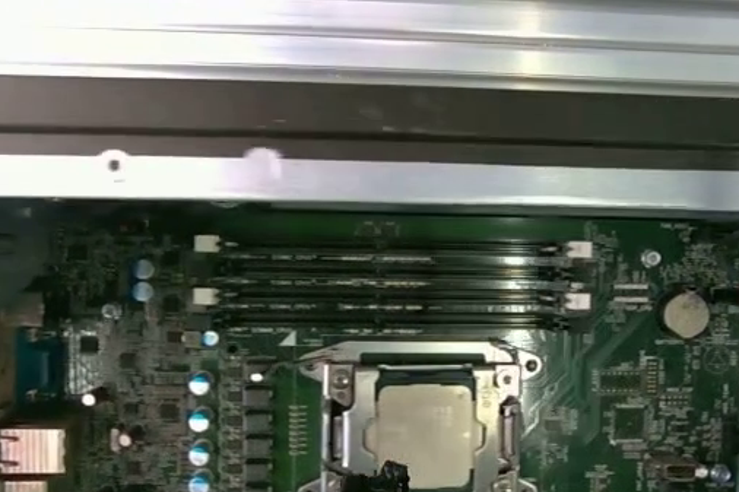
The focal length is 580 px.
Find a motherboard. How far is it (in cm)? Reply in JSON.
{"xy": [230, 356], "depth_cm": 24.1}
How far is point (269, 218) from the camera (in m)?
0.24
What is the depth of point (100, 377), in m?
0.24
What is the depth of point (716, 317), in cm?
25.3
